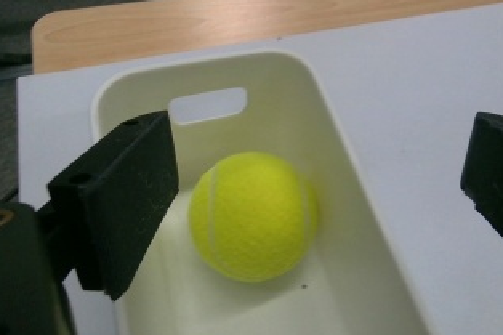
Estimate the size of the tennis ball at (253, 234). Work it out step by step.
Physical span ≈ 6.9 cm
Endpoints: (253, 153), (253, 281)
Apparent span = 281 − 153 = 128 px
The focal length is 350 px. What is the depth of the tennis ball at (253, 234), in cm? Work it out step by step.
Depth = focal length × physical span ÷ apparent span = 350 × 6.9 ÷ 128 = 18.9 cm
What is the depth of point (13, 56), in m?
1.02
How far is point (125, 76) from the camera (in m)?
0.15
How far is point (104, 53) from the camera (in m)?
0.30
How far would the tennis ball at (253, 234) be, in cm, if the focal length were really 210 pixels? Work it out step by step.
Depth = focal length × physical span ÷ apparent span = 210 × 6.9 ÷ 128 = 11.3 cm
